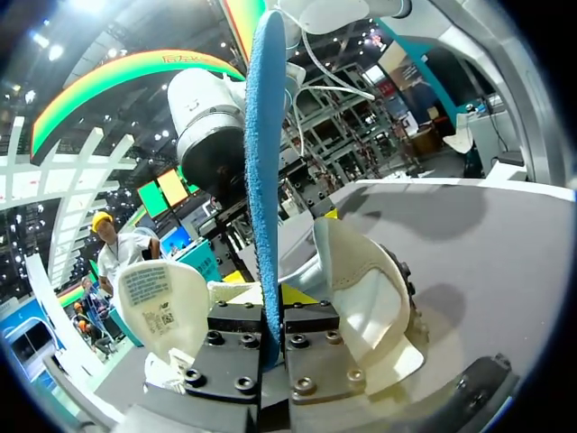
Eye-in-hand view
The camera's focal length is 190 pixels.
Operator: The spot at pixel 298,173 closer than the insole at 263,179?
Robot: no
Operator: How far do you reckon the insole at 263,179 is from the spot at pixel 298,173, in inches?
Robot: 4.8 in
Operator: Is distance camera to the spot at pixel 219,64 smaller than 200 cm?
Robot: no
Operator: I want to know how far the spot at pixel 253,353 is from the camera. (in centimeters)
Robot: 5.8 cm
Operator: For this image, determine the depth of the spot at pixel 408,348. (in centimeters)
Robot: 8.2 cm
